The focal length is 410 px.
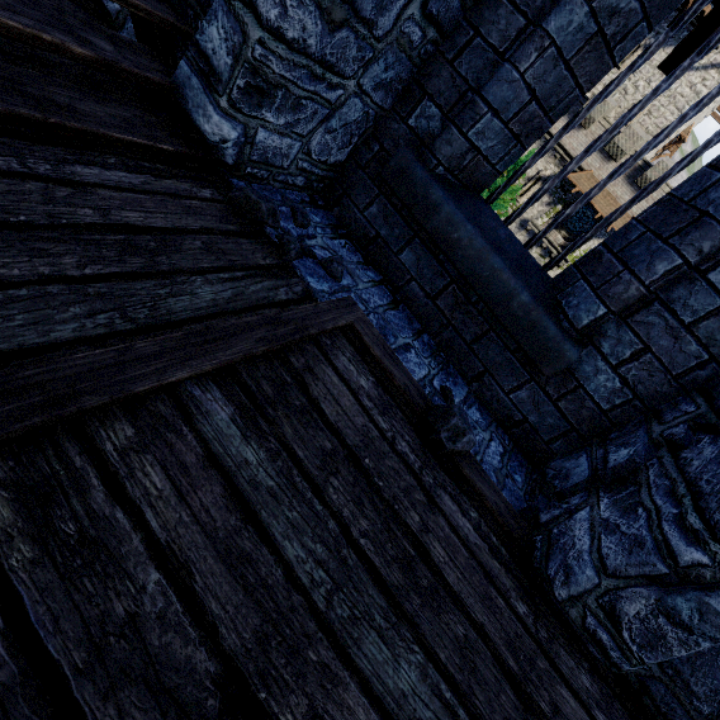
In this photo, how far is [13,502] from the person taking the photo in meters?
0.92

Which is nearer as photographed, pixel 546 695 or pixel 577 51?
pixel 546 695

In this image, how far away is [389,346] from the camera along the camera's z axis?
8.14ft

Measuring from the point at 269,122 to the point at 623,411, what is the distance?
2902 mm

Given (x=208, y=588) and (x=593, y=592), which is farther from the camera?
(x=593, y=592)

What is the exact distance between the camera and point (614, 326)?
8.65 ft

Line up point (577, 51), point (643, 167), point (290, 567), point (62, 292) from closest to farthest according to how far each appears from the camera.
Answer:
point (290, 567) < point (62, 292) < point (577, 51) < point (643, 167)

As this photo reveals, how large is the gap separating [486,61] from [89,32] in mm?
2285

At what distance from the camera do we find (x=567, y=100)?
2709 mm

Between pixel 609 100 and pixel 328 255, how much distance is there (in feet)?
107

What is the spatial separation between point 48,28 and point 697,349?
377cm

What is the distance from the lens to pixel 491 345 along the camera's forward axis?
9.96 ft

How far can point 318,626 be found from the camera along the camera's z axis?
1.23 m

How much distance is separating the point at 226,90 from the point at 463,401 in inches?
95.6

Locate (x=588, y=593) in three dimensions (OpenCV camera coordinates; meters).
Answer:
(1.02, 1.04, 1.86)

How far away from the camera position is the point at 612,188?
2725 centimetres

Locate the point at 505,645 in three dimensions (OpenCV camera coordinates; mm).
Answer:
(598, 1177, 1720)

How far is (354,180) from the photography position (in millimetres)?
3219

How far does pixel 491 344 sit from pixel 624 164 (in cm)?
148

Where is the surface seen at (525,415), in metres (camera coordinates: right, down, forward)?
(1.23, 0.41, 3.05)

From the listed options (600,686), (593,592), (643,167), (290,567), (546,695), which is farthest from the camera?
(643,167)

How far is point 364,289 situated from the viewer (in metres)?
2.94

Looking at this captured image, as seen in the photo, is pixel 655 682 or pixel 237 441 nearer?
pixel 237 441
